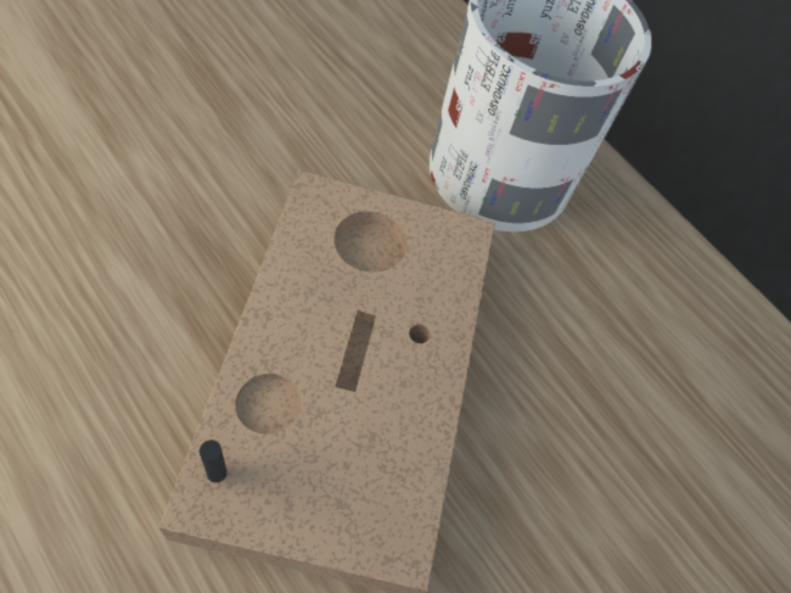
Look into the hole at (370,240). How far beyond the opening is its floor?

about 0.4 inches

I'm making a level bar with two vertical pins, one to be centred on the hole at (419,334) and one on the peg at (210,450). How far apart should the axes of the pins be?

about 4.6 inches

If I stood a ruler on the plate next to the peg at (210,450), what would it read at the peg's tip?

about 1.3 inches

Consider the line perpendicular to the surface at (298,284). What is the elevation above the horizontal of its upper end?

about 90°

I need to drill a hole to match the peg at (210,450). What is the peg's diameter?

about 0.3 inches

